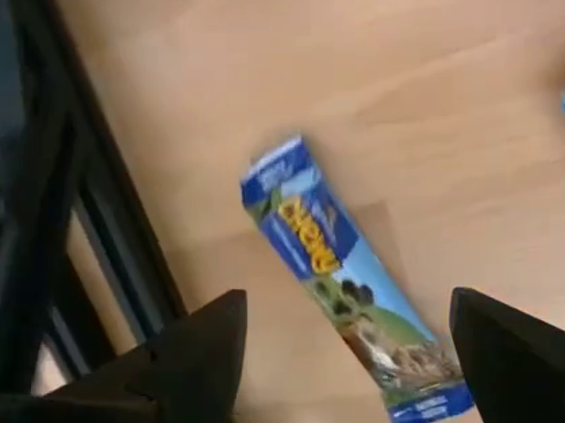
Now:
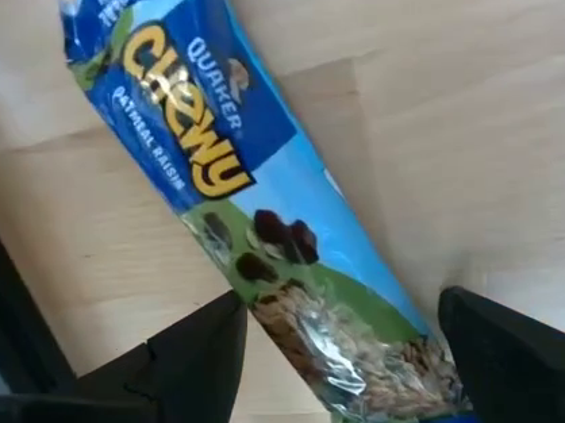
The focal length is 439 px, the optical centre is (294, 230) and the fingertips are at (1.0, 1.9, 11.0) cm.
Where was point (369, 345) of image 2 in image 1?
[401, 346]
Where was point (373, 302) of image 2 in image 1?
[404, 323]
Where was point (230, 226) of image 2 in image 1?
[329, 287]
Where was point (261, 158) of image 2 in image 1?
[345, 254]
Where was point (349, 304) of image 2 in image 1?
[391, 325]
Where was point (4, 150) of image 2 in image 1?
[192, 248]
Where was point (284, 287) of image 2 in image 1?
[356, 316]
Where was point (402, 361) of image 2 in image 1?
[420, 354]
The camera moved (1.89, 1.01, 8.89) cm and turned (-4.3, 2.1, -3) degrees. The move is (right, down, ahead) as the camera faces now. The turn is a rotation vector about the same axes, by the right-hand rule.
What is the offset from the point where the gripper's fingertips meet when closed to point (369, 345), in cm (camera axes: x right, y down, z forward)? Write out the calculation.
In image 1: (401, 346)
Lens distortion: small
Corrected for the turn = (401, 346) rotated by (4.3, -2.1, 3) degrees = (377, 315)
Disparity in y = 315 - 345 = -30 px
Pixels from centre = 315 - 230 = 85 px
Depth = (focal length · move down - pixels from centre · move ahead) / disparity = (439 · 1.01 - 85 · 8.89) / (-30) = (443.39 - 755.65) / (-30) = -312.26 / (-30) = 10.4 cm
Right of the camera = (x - centre x) · depth / focal length = (369 - 294) · 10.4 / 439 = 1.8 cm
Down from the camera = (y - centre y) · depth / focal length = (345 - 230) · 10.4 / 439 = 2.7 cm
From the fingertips = (right, down, depth) - fingertips = (1.8, 2.7, 10.4) - (1.0, 1.9, 11.0) = (0.8, 0.8, -0.6) cm
Between the fingers? yes
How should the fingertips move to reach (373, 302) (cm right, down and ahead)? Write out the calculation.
In image 1: (404, 323)
Lens distortion: small, but the parallax is too slight for a reliable depth
Depth ≈ 9.8 cm
Right of the camera = (x - centre x) · depth / focal length = (373 - 294) · 9.8 / 439 = 1.8 cm
Down from the camera = (y - centre y) · depth / focal length = (302 - 230) · 9.8 / 439 = 1.6 cm
From the fingertips = (right, down, depth) - fingertips = (1.8, 1.6, 9.8) - (1.0, 1.9, 11.0) = (0.8, -0.3, -1.2) cm
Between the fingers? yes
